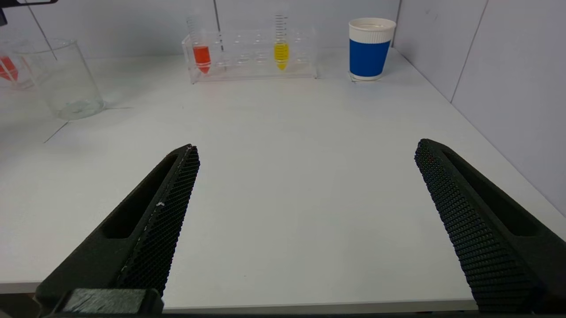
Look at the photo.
In a horizontally flipped copy of this photo, which side of the blue cup would the red-filled test tube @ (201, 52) be on: right or left?
right
If I tell someone standing where the camera is to look left of the blue cup to find the red-filled test tube, is that correct advice?
yes
